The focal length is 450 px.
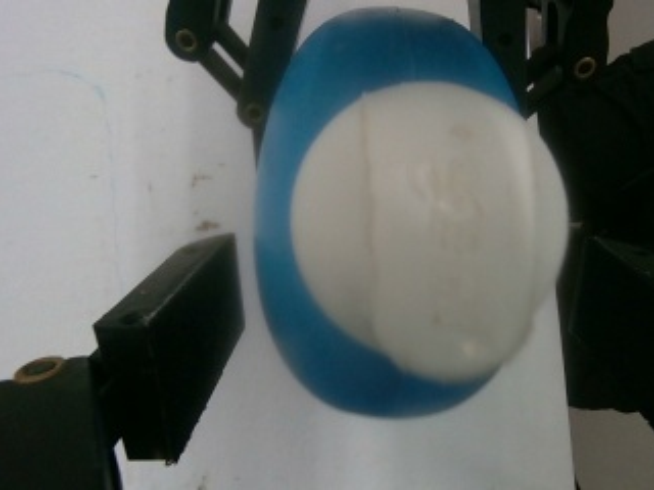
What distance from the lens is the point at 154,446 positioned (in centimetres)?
7.6

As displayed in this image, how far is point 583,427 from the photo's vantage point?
3.217ft

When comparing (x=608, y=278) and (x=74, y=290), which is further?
(x=74, y=290)

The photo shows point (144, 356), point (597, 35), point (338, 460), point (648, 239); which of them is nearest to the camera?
point (144, 356)

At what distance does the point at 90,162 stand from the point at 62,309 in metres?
0.103

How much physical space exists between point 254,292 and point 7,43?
0.799 feet

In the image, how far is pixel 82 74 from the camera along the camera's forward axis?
0.322 metres

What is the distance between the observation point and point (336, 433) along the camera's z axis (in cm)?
30.4

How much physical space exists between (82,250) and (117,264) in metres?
0.026

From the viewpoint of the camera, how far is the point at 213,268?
0.306 ft

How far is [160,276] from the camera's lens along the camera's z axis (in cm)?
8.5

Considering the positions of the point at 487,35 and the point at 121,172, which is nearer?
the point at 487,35

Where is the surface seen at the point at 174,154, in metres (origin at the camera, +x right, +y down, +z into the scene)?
(-0.105, -0.063, 0.317)

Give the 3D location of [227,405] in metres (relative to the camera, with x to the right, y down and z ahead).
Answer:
(-0.067, 0.109, 0.308)

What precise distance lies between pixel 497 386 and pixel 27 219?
345mm

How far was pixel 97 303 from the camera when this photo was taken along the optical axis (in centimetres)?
31.6

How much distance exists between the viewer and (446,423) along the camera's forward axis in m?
0.301

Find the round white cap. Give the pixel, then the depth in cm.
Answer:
(426, 272), 7.2 cm
